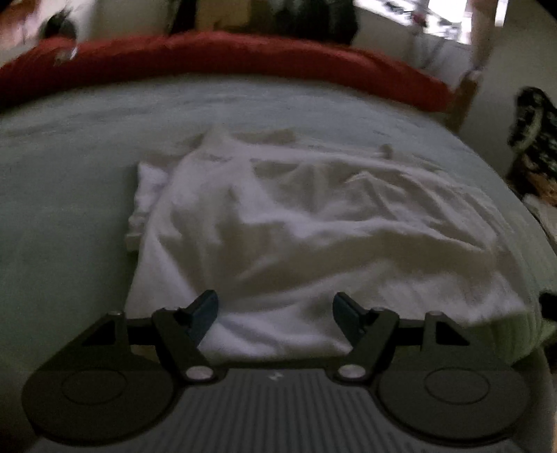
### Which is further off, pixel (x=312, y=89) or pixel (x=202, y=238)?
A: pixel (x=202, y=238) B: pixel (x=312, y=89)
B: pixel (x=312, y=89)

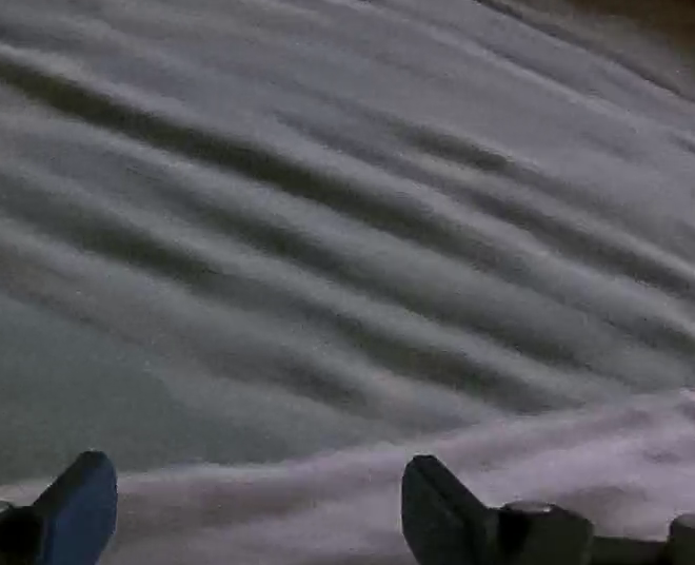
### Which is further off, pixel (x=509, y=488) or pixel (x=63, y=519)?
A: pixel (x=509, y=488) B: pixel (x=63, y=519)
A: pixel (x=509, y=488)

